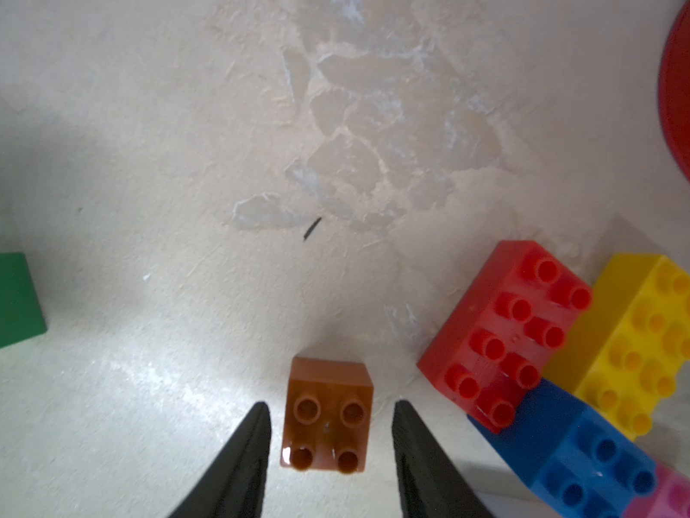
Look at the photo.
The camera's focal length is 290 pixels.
Is the target, the yellow brick at (x=648, y=341), left or right of where the fingers are? Tell me briefly. Confirmed: right.
Fingers closer to the red brick at (x=505, y=333) or the orange brick at (x=326, y=415)? Tell me briefly. The orange brick is the nearer one.
Distance from the end of the fingers to the blue brick at (x=572, y=443), please. Tell me briefly. The gap is 7.6 centimeters.
By how much should the gripper move forward to bring its tips level with the yellow brick at (x=648, y=341)? Tell me briefly. About 2.6 centimeters, forward only.
